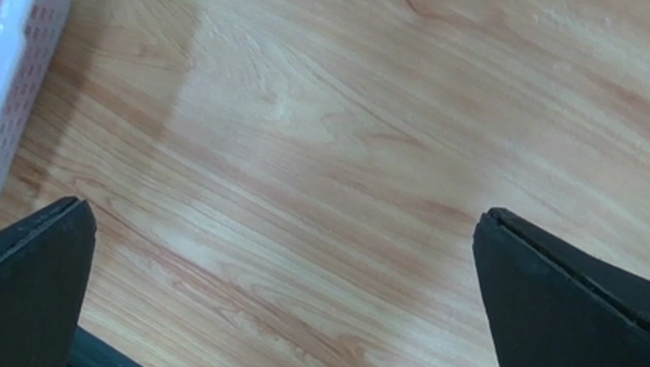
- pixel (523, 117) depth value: 34 centimeters
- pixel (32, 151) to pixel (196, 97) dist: 11 centimeters
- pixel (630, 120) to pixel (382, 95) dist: 12 centimeters
